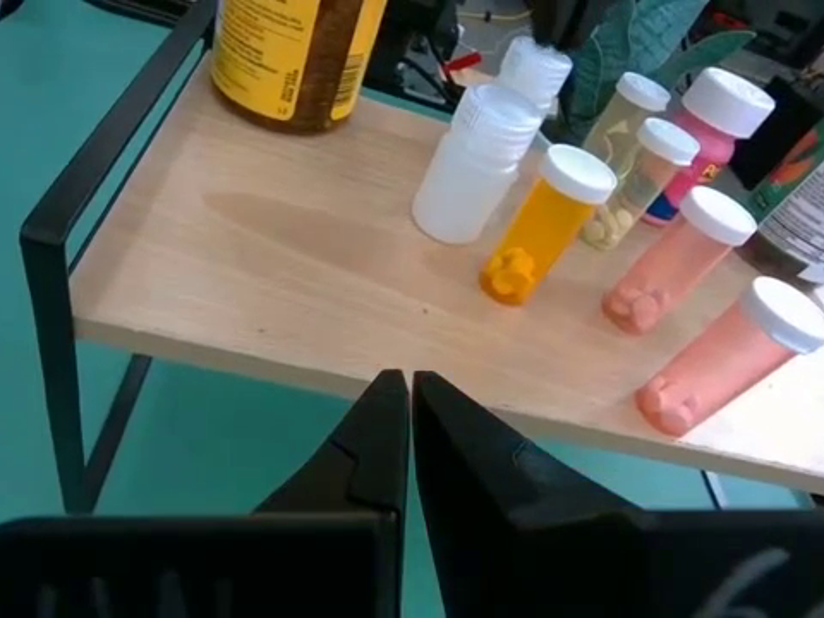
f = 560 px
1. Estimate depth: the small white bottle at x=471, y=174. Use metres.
Maybe 0.219 m.
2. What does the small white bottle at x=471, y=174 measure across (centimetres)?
Just about 3.3 cm.
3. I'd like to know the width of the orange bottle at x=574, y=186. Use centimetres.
That'd be about 2.2 cm.
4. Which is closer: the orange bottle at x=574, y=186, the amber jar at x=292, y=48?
The orange bottle, I think.
